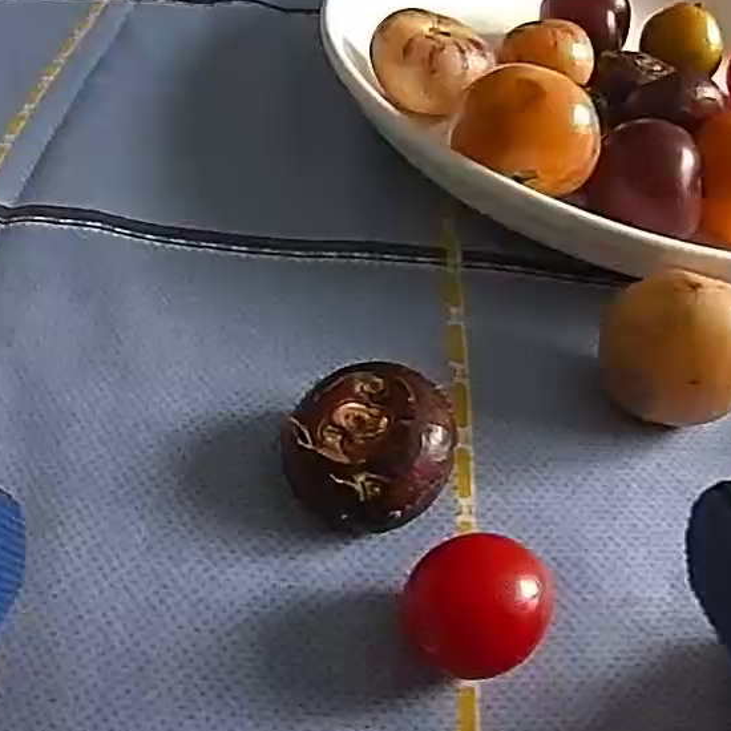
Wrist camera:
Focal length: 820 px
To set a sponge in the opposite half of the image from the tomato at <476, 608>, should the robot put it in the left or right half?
left
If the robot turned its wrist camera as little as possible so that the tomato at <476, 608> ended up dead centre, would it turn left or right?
right
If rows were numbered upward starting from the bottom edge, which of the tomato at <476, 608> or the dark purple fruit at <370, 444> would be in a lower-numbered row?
the tomato
